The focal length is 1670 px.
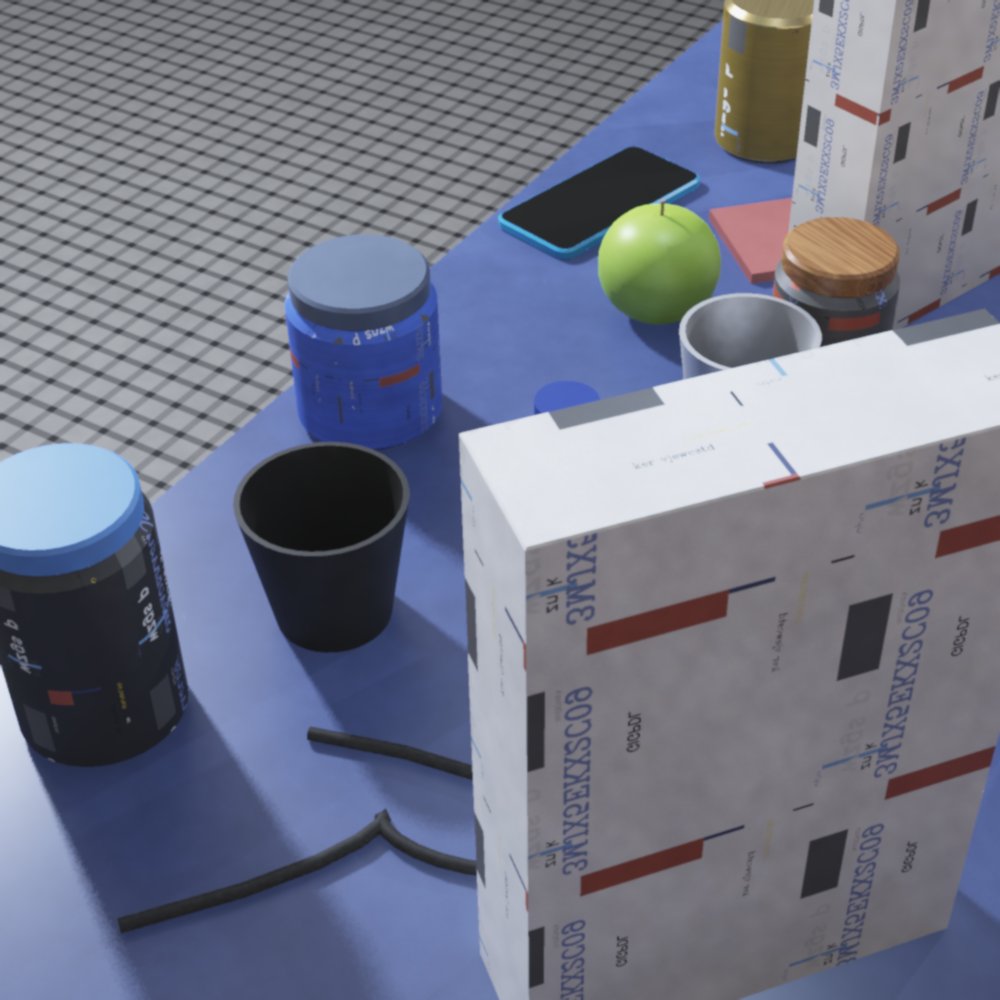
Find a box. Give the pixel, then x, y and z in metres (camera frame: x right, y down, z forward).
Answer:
[734, 667], at (0.077, 0.055, 0.546)

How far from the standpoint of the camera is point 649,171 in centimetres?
117.9

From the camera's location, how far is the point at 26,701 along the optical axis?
756mm

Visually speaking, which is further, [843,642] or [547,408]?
[547,408]

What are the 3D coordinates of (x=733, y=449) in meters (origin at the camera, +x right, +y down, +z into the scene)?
(0.071, -0.015, 0.511)

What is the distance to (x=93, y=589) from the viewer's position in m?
0.71

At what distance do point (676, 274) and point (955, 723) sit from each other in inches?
17.76

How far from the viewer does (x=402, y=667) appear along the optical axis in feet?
2.72

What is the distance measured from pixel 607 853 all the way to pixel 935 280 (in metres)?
0.57

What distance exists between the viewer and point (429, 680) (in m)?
0.82

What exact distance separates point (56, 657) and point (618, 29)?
2.42m

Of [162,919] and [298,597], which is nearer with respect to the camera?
[162,919]

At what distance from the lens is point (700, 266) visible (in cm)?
100.8

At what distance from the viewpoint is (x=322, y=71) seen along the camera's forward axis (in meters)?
2.84

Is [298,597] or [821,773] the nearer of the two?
[821,773]

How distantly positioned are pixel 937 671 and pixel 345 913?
0.924 feet

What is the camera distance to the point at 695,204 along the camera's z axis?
3.806 ft

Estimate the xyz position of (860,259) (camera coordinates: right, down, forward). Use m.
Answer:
(0.194, -0.130, 0.901)
